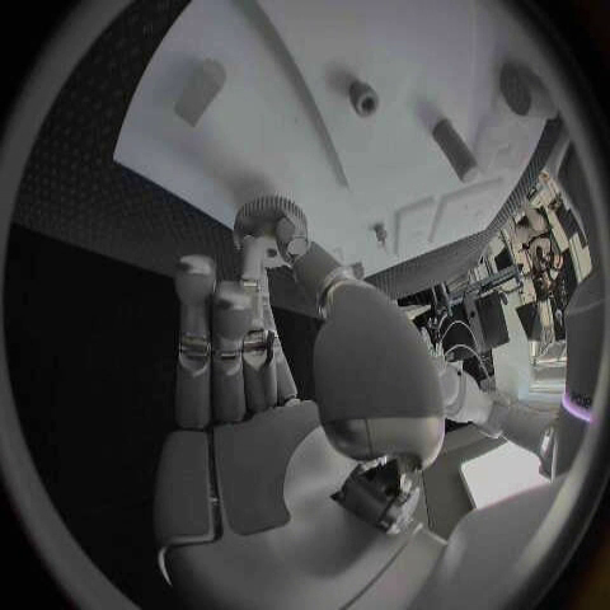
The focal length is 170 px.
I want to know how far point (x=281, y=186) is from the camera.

The distance from the camera to point (x=281, y=186) is 12.8 centimetres.

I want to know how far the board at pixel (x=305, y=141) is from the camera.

The distance from the camera to the board at pixel (x=305, y=141) is 9.6 centimetres.

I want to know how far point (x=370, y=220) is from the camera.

The distance from the camera to point (x=370, y=220) is 18.5 centimetres.

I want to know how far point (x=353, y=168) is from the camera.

The distance from the camera to point (x=353, y=168) is 11.1 centimetres.

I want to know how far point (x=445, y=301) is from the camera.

The distance from the camera to point (x=445, y=301) is 93.2 centimetres.

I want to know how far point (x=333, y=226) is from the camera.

The distance from the camera to point (x=333, y=226) is 18.9 centimetres.

